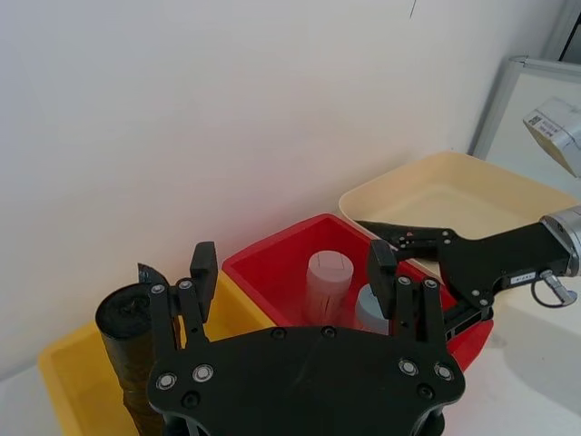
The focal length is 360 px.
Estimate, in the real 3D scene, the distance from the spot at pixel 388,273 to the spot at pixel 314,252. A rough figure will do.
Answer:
Somewhere around 36cm.
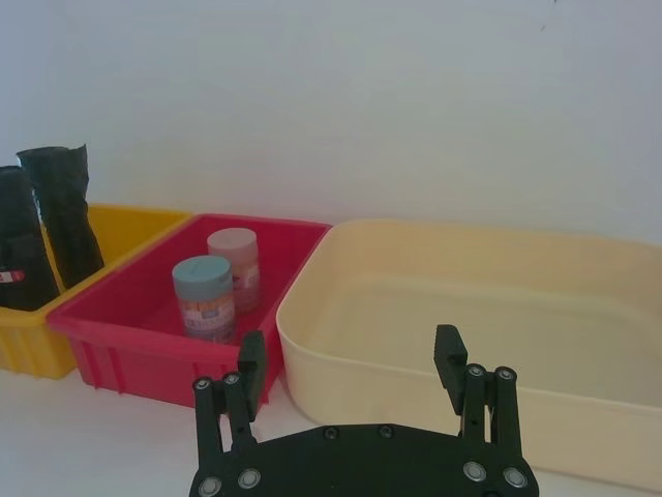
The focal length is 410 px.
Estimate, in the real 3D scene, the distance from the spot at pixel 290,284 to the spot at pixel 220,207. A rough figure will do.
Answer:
Somewhere around 27cm.
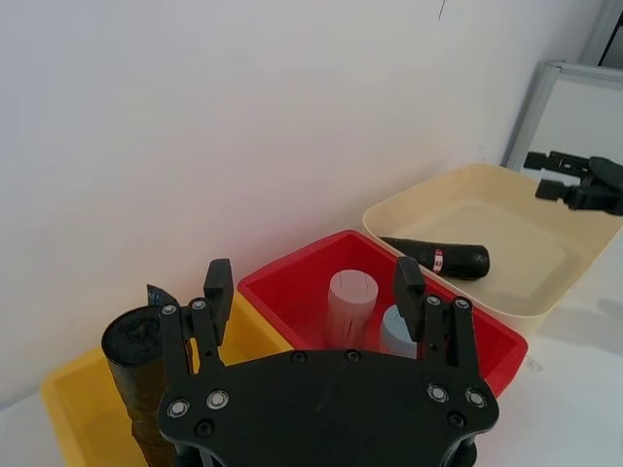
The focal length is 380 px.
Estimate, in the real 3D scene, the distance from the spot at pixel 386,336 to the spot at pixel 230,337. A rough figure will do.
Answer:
Somewhere around 17cm.
